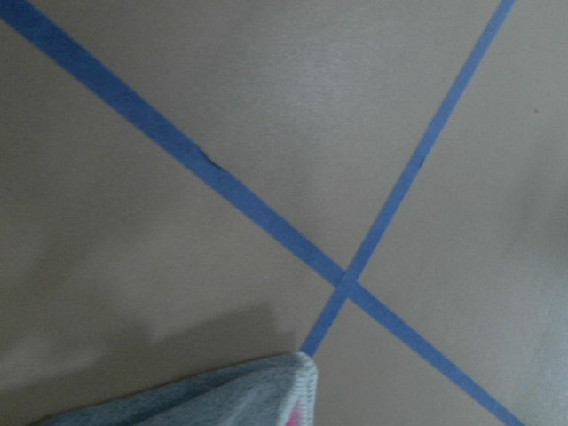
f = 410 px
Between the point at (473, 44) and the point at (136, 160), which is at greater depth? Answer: The point at (473, 44).
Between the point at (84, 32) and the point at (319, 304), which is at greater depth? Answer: The point at (319, 304).
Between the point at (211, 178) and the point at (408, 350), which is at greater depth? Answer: The point at (408, 350).
